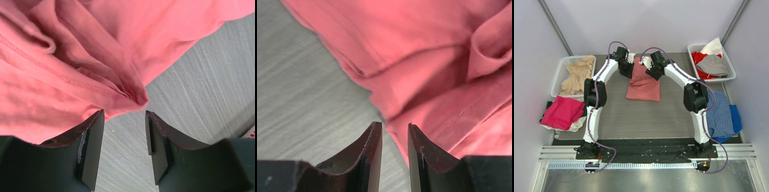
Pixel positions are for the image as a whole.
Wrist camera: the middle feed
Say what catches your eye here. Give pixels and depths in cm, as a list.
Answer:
- shirt (450, 54): 17.3 cm

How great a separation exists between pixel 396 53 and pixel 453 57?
0.168ft

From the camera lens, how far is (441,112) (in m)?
0.17

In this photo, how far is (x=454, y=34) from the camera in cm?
16.8

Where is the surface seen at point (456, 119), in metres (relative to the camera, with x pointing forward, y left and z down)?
(0.158, -0.058, 0.019)

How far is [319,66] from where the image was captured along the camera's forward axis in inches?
7.12

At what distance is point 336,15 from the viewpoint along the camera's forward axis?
0.15 meters

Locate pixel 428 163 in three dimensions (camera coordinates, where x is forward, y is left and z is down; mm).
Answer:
(72, -16, 25)

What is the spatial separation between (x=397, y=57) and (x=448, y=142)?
83mm

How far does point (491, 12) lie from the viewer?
0.16 meters

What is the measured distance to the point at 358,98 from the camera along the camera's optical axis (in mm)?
195

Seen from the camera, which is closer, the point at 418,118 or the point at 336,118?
the point at 418,118

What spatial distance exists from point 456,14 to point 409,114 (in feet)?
0.30

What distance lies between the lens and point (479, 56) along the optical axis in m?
0.14

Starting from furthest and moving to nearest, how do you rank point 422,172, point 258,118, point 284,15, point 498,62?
1. point 258,118
2. point 284,15
3. point 498,62
4. point 422,172

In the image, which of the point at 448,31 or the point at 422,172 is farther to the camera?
the point at 448,31

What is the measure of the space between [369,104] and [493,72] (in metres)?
0.11

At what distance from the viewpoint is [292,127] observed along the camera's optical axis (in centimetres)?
19.6
